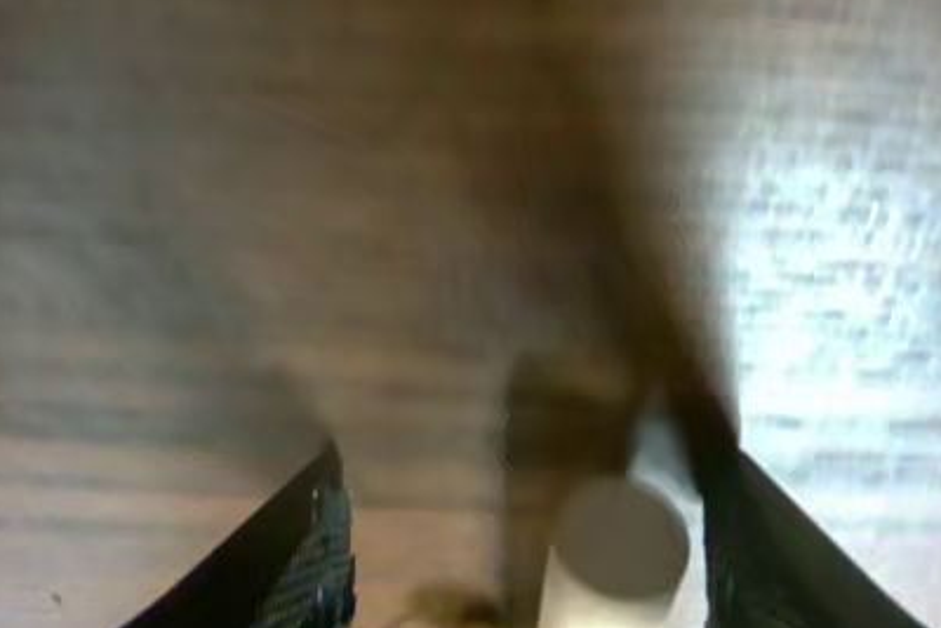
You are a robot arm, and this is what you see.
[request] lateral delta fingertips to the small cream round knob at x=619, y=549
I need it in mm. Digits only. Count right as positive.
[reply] +13
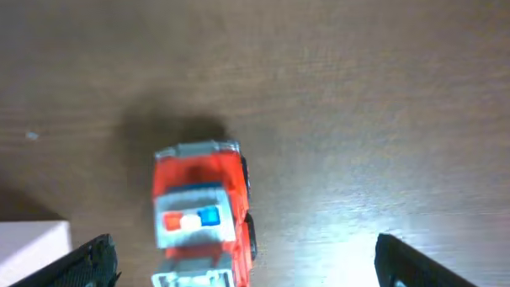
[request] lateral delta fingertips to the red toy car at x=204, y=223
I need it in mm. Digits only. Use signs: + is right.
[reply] -17
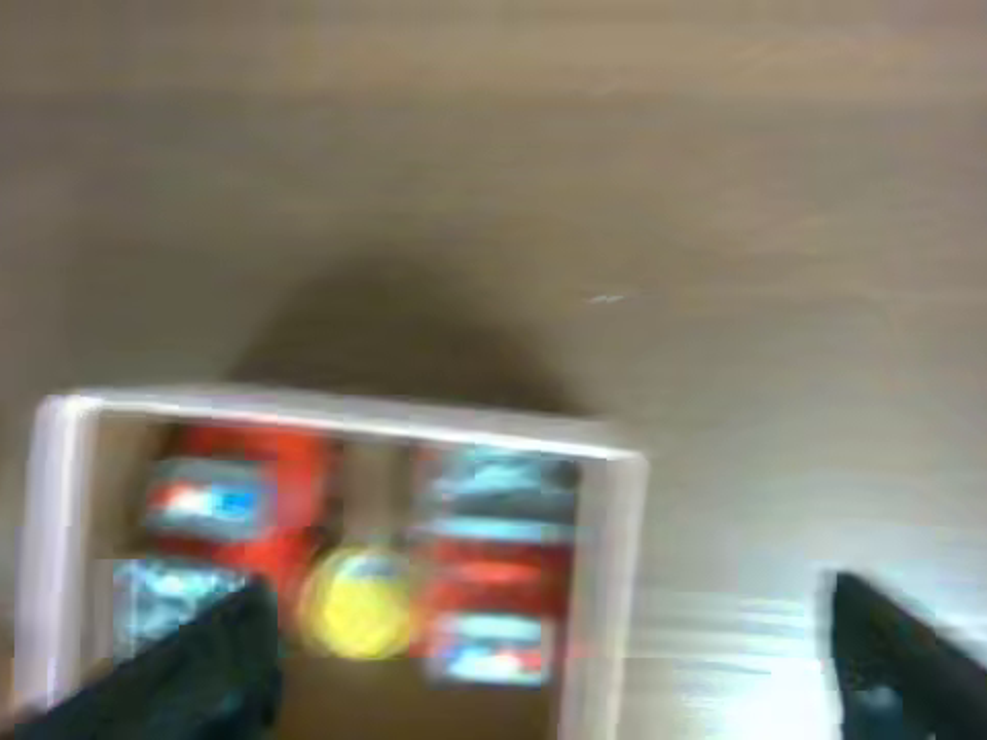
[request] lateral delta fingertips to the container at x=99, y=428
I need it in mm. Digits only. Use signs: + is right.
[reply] -148
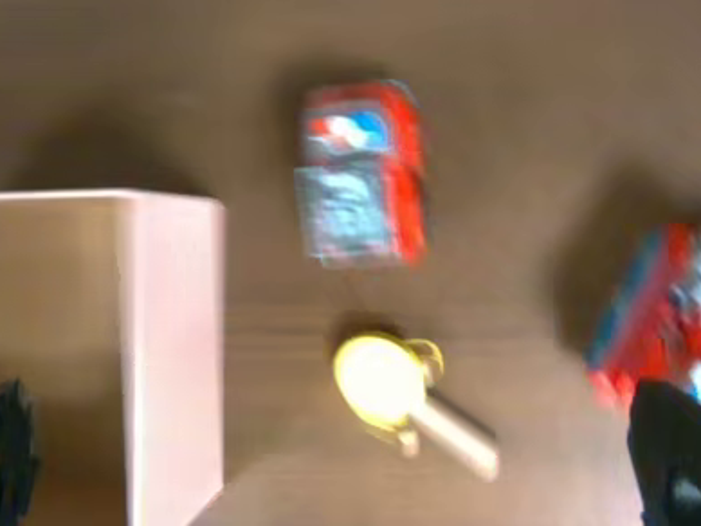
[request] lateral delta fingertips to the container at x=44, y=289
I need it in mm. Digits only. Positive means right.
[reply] -188
